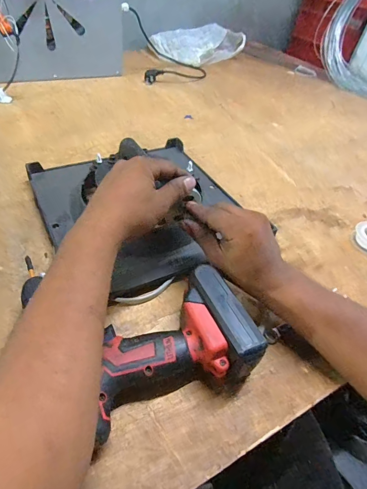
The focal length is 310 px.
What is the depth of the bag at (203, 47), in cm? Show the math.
Opposite edges: (158, 51), (246, 36)
Actual span ≈ 33.6 cm
Span in the image = √((246 - 158)² + (51 - 36)²) = 89 px
Depth = focal length · actual span / span in the image = 310 · 33.6 / 89 = 117.0 cm
